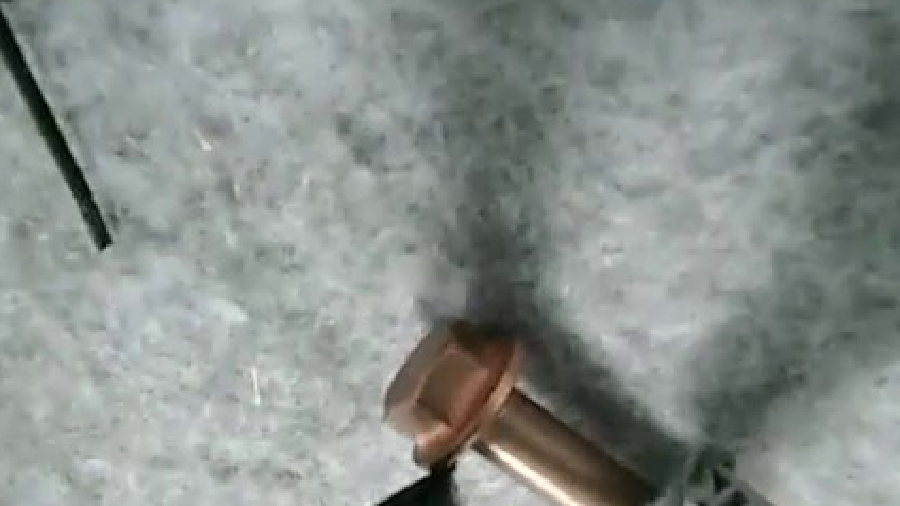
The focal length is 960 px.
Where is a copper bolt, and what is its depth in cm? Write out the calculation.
Pixel: (513, 436)
Endpoints: (399, 373), (624, 464)
Size in the image = sqrt((624 - 399)^2 + (464 - 373)^2) = 243 px
Real size: about 3.2 cm
Distance = focal length * real size / size in the image = 960 * 3.2 / 243 = 12.6 cm
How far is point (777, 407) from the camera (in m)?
0.12
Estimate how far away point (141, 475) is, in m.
0.15
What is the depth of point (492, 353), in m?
0.12
